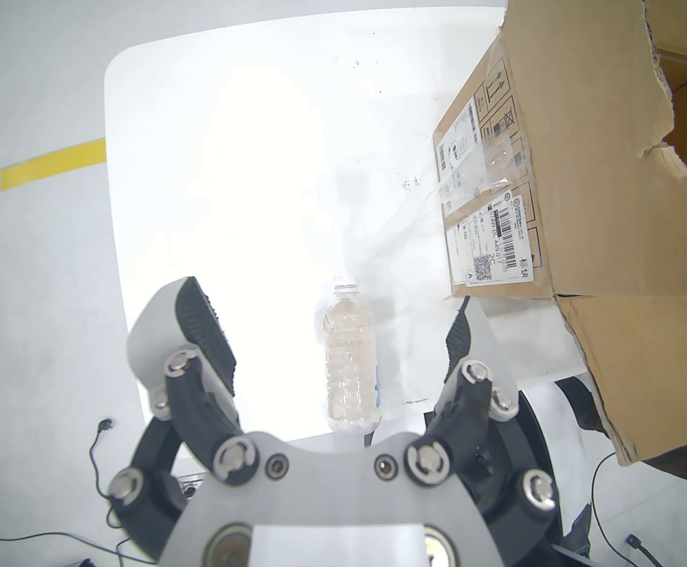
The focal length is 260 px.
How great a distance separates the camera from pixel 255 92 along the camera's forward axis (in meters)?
0.347

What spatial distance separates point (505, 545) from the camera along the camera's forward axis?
53mm

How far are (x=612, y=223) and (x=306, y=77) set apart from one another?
39.3 cm

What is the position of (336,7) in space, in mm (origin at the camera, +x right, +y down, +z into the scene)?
(14, -1247, 1056)

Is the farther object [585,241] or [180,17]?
[180,17]

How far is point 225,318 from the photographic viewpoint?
0.338 metres

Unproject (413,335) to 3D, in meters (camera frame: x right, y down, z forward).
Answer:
(0.110, 0.066, 0.351)

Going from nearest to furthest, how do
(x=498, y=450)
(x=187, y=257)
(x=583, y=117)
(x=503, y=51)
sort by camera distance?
(x=498, y=450)
(x=583, y=117)
(x=503, y=51)
(x=187, y=257)

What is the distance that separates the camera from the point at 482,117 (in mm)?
244

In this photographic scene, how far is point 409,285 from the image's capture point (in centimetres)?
35.2

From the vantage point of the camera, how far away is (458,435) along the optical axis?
65 millimetres

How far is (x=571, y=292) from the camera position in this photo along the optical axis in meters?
0.174

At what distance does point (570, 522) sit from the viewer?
62.4cm

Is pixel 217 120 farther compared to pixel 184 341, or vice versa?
pixel 217 120

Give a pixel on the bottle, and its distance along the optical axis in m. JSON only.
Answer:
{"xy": [351, 357], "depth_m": 0.283}

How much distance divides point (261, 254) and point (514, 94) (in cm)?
30.8

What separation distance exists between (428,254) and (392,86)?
0.248 m

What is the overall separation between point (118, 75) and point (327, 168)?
0.338 metres
